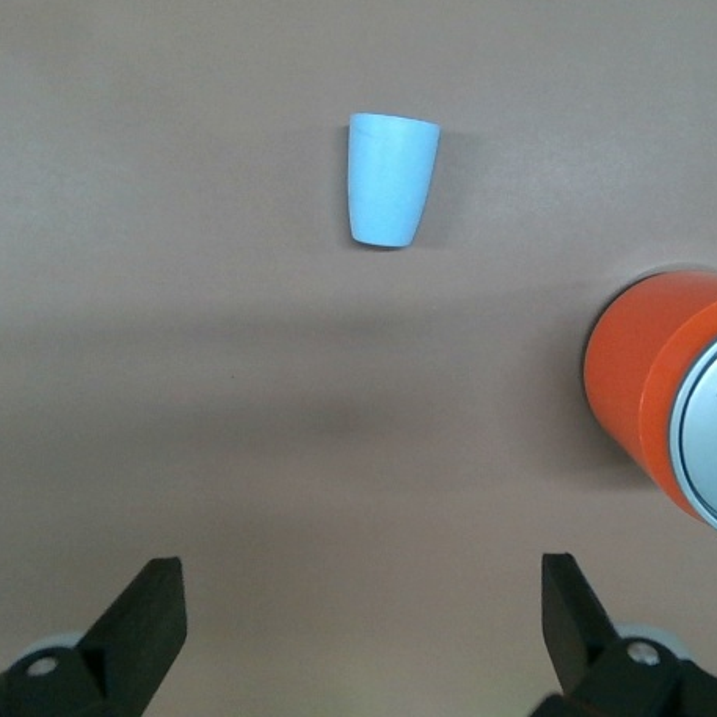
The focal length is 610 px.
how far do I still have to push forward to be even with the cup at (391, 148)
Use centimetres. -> About 35.8 cm.
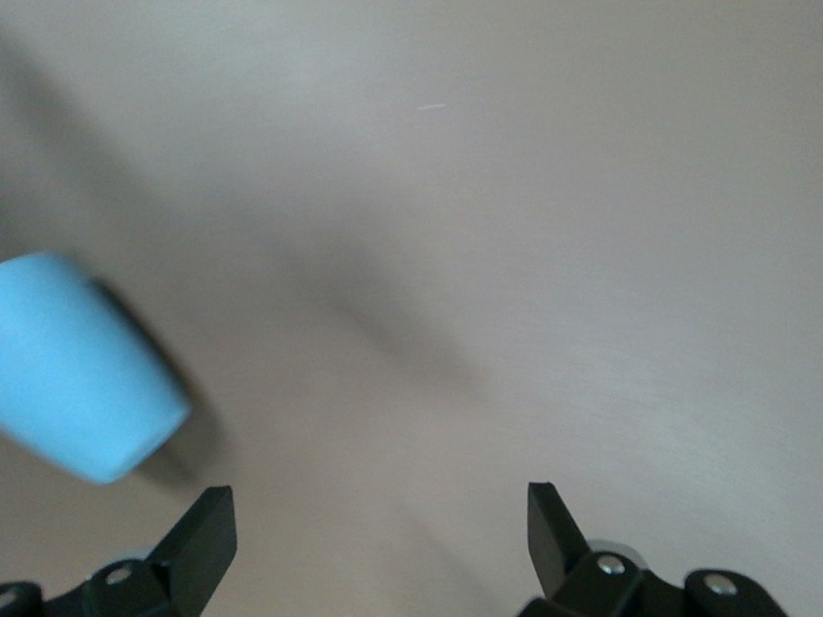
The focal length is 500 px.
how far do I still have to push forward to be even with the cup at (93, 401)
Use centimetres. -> About 7.9 cm.
